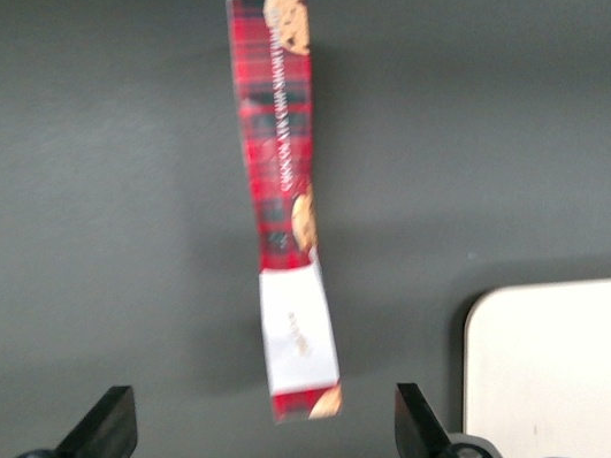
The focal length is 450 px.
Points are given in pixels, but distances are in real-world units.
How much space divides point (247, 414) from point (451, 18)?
1.118 ft

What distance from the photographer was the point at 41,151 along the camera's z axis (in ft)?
1.005

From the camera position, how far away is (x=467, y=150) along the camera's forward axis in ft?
1.153

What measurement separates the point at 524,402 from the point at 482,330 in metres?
0.077

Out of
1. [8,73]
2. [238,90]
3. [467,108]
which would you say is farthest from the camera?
[467,108]

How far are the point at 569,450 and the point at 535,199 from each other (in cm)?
21.7

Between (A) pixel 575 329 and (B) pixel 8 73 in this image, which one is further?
(A) pixel 575 329

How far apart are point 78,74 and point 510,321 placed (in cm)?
37.4

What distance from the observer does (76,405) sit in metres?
0.328

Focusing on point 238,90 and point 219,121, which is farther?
point 219,121

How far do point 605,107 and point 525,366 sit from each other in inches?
8.59

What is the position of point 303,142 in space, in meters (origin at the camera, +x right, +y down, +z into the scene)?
(-0.001, -0.044, 0.230)

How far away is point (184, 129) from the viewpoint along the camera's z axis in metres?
0.318

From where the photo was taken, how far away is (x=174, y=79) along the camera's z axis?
0.314 meters

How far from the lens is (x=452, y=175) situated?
35.2 centimetres

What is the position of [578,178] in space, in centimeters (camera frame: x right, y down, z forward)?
(22.1, -4.0, 36.7)

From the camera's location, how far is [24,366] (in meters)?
0.320

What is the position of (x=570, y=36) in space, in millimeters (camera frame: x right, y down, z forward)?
(203, -147, 350)

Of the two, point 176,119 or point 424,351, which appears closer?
point 176,119

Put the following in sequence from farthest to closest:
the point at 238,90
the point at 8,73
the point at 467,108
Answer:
1. the point at 467,108
2. the point at 8,73
3. the point at 238,90

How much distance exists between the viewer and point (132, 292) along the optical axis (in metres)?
0.325

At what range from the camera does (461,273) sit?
0.363 meters

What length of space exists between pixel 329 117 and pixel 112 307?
213 mm
